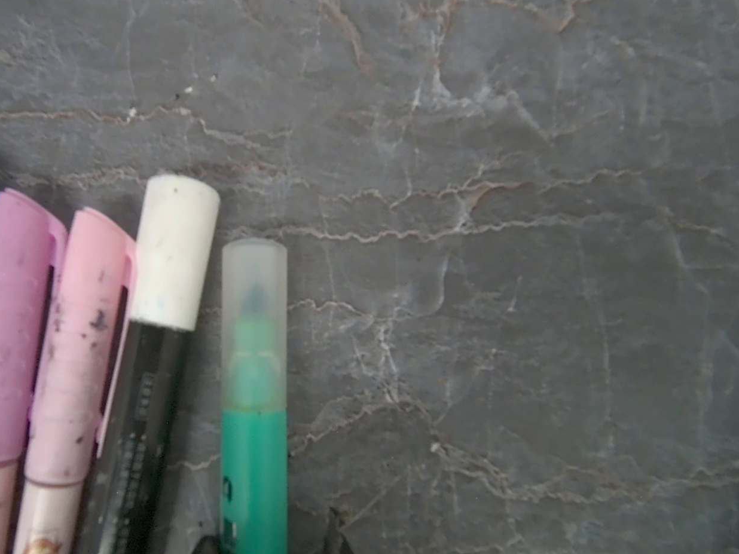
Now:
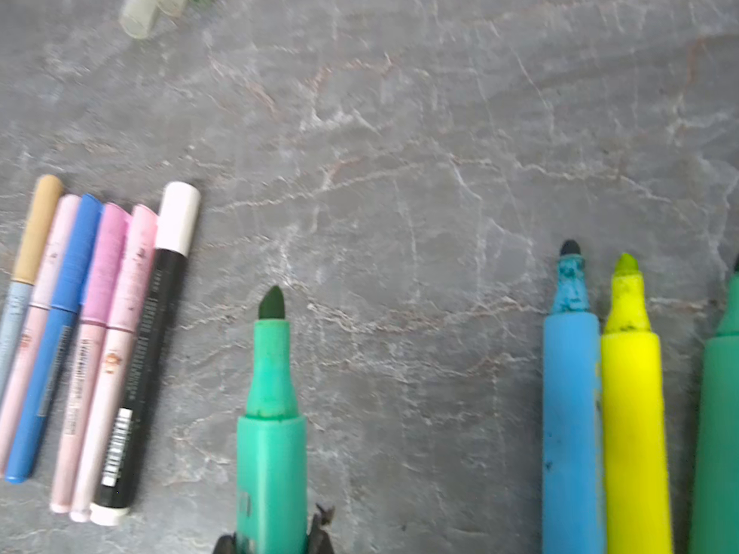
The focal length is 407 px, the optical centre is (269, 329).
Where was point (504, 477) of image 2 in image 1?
out of view
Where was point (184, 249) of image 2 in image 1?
[192, 317]
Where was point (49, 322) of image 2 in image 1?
out of view
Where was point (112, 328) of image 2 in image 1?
[37, 483]
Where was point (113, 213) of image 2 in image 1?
[21, 216]
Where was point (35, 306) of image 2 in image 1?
out of view
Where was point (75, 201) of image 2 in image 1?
out of view
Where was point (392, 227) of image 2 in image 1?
[573, 321]
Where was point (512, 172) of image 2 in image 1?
out of view
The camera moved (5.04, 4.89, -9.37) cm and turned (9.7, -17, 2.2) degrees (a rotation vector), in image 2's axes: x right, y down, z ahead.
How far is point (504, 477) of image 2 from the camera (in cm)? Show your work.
In image 1: out of view, so can't triangulate
Depth by eye ≈ 13.7 cm
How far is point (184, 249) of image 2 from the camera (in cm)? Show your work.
In image 1: (192, 317)
Lens distortion: small
Corrected for the turn = (192, 317) rotated by (-9.7, 17, -2.2) degrees = (315, 387)
Disparity in y = 387 − 249 = 138 px
Pixels from centre = 387 − 329 = 58 px
Depth = (focal length × move down − pixels from centre × move ahead) ÷ disparity = (407 × 4.89 − 58 × (-9.37)) ÷ 138 = (1990.23 − (-543.46)) ÷ 138 = 2533.69 ÷ 138 = 18.4 cm
